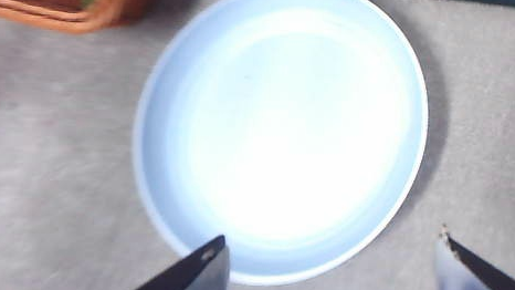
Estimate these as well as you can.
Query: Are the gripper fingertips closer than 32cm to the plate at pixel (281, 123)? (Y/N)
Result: Y.
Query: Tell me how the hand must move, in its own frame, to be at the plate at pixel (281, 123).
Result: 3.6cm to the left / 3.3cm down / 22.3cm forward.
